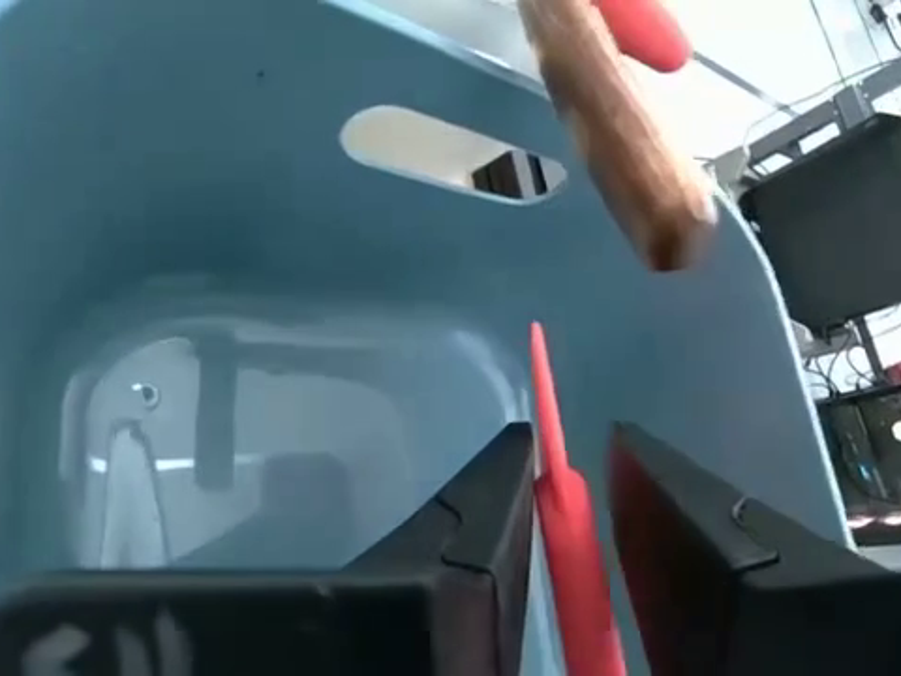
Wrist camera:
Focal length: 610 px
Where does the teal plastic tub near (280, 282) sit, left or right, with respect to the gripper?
Left
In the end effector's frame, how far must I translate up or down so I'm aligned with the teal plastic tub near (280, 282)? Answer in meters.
Up 0.021m
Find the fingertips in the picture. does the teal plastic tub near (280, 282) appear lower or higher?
Higher
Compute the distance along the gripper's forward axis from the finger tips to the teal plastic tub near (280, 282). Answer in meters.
0.033m
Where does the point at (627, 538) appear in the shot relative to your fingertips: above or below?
Below
